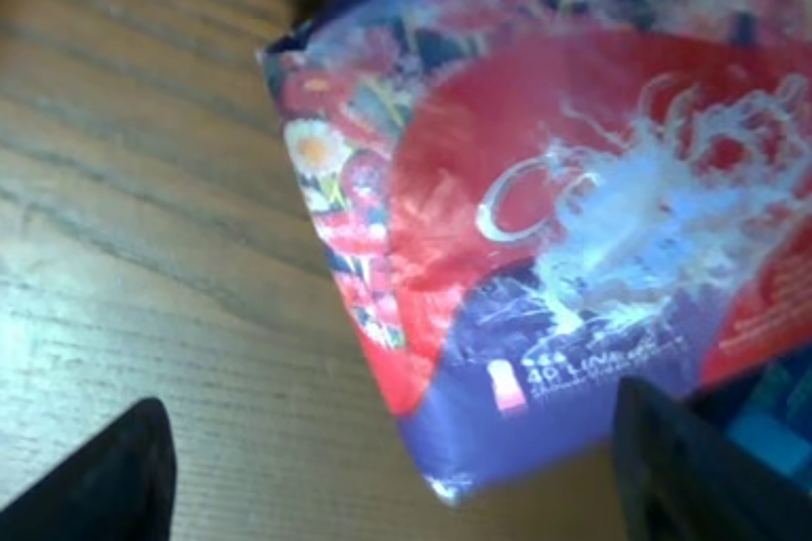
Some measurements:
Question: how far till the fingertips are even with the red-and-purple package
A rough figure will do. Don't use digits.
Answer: two inches

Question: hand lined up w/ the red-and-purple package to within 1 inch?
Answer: no

